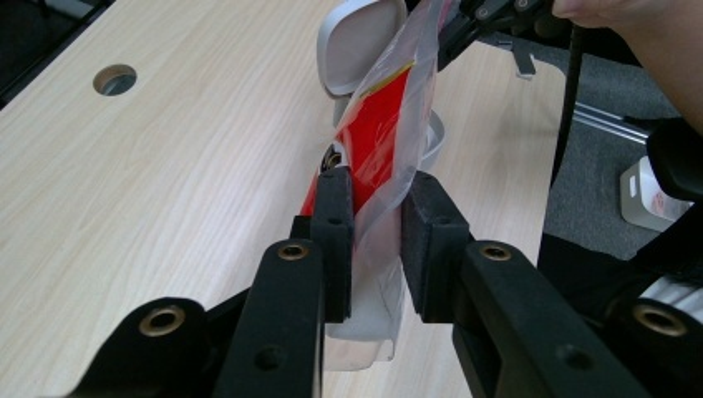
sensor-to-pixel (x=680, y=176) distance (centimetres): 34.8
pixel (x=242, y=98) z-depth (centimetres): 42.4
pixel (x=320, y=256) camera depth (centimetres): 7.7
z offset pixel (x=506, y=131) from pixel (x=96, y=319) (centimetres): 11.0
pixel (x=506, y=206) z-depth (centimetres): 38.3
